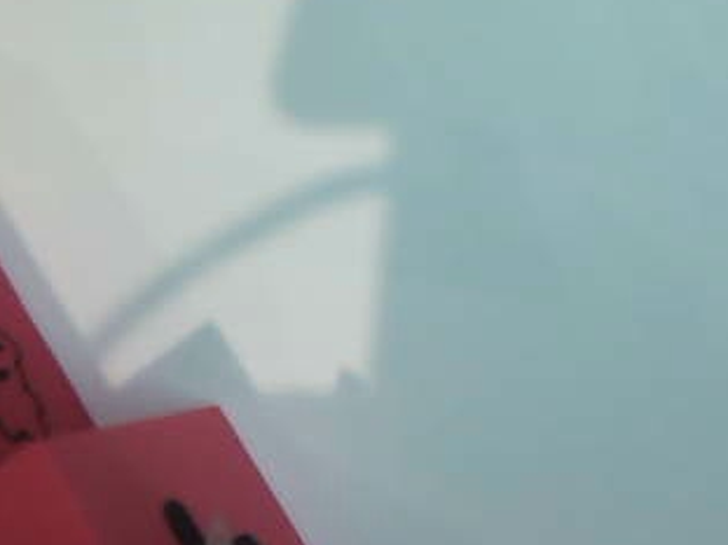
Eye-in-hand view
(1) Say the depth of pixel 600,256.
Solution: Approx. 14.5 centimetres
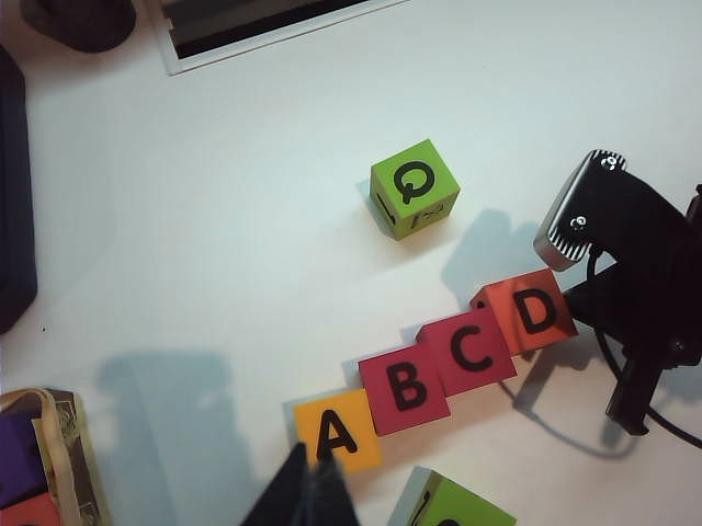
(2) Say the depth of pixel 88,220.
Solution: Approx. 42.7 centimetres
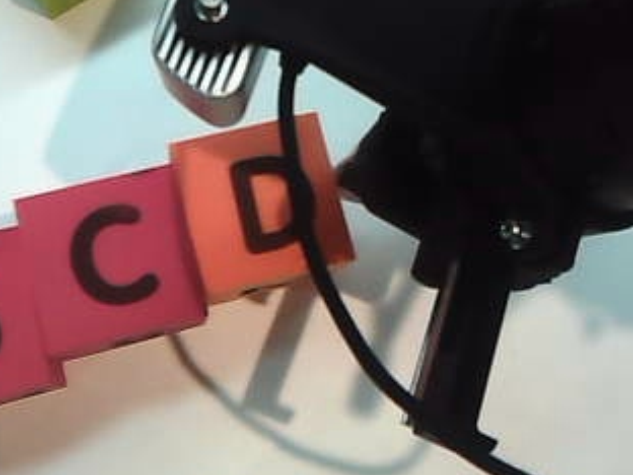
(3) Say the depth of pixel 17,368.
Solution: Approx. 27.4 centimetres
